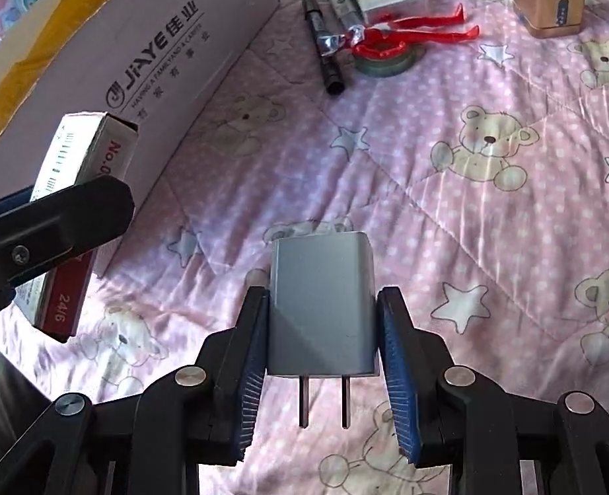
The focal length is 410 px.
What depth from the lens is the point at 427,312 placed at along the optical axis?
193mm

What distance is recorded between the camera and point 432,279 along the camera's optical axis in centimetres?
20.0

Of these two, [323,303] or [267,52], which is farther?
[267,52]

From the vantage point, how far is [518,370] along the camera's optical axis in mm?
166

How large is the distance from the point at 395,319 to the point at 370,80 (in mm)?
219

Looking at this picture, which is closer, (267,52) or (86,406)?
(86,406)

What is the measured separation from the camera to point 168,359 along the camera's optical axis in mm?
225

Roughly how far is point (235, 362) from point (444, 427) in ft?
0.150

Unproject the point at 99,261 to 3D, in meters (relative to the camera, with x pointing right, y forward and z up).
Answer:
(-0.150, 0.272, -0.014)

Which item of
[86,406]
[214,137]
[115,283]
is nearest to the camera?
[86,406]

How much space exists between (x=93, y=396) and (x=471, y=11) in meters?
0.402

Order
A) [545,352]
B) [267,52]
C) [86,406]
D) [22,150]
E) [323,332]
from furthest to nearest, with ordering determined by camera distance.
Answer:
1. [267,52]
2. [22,150]
3. [545,352]
4. [323,332]
5. [86,406]

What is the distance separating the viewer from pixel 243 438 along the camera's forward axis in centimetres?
7.4

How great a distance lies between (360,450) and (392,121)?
19.5 cm

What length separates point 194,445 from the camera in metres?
0.068

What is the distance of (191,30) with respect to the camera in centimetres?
27.3

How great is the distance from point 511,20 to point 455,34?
58 millimetres

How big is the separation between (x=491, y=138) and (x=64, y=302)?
0.235 metres

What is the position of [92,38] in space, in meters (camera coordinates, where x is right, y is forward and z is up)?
(-0.138, 0.208, 0.127)

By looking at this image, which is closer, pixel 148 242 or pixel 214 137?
pixel 148 242

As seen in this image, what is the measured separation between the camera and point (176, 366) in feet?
0.732

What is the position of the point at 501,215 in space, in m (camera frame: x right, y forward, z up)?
(0.106, 0.202, 0.015)

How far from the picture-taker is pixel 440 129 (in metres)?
0.235
